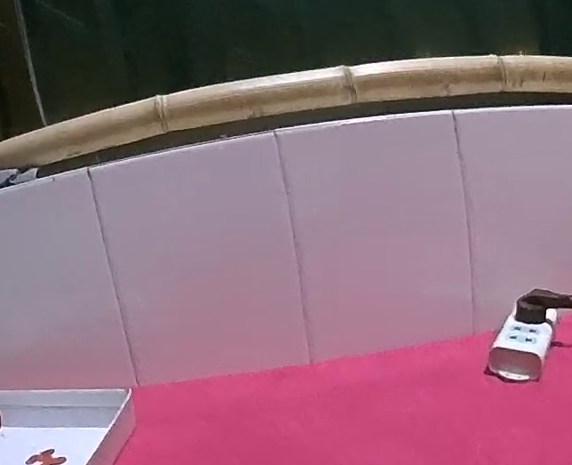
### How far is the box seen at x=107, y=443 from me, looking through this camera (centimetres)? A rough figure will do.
40 centimetres.

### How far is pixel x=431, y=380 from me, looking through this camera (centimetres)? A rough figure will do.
51 centimetres.

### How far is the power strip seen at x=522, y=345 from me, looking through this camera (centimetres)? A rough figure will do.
49 centimetres.

